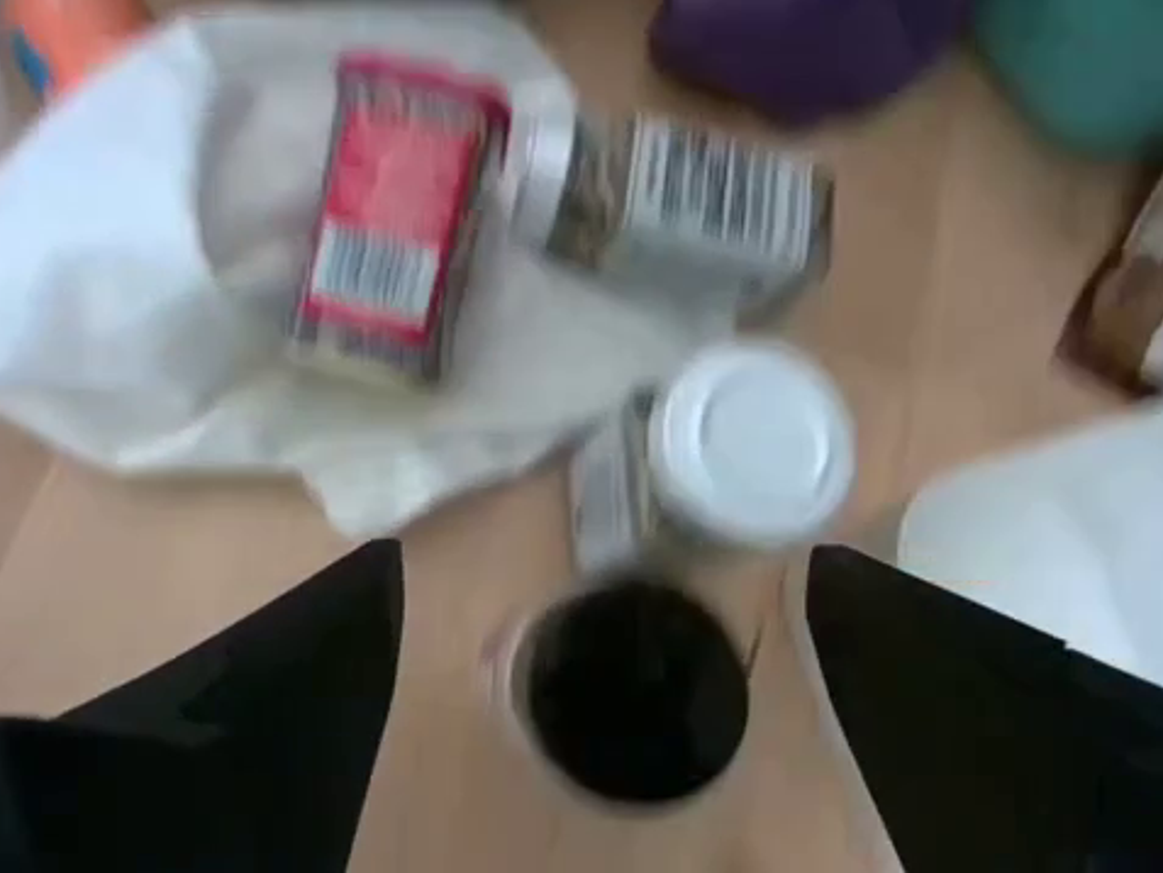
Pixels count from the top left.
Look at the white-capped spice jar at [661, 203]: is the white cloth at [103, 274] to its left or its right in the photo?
left
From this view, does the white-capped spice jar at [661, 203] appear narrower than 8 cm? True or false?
true
